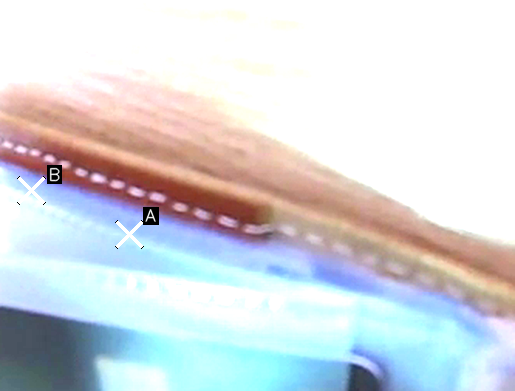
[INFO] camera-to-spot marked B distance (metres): 0.08
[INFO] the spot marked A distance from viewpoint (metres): 0.08
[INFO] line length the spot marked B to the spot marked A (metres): 0.02
